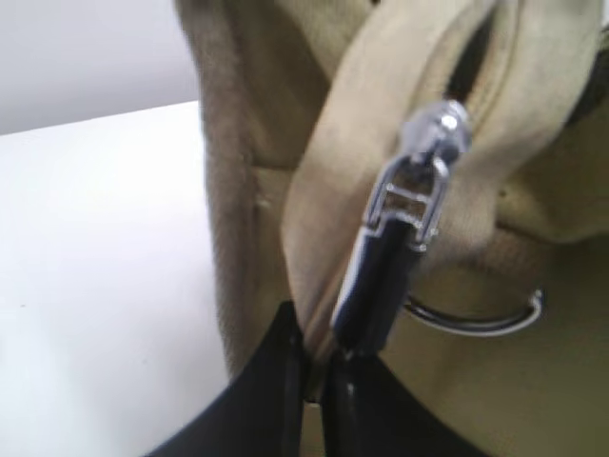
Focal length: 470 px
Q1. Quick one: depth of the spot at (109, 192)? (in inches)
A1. 12.6 inches

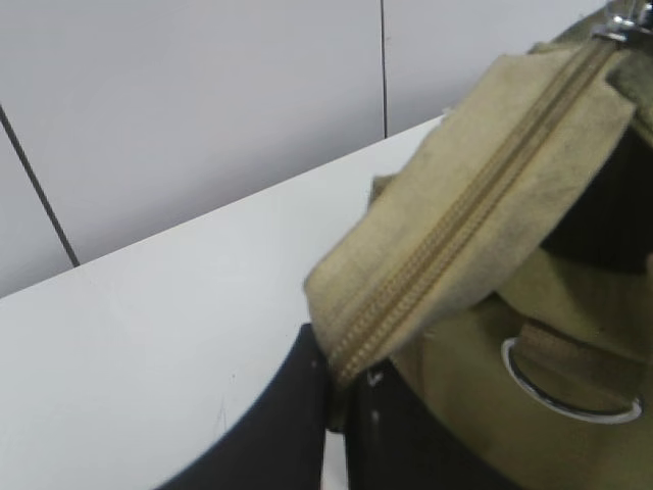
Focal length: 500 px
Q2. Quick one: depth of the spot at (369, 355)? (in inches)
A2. 3.8 inches

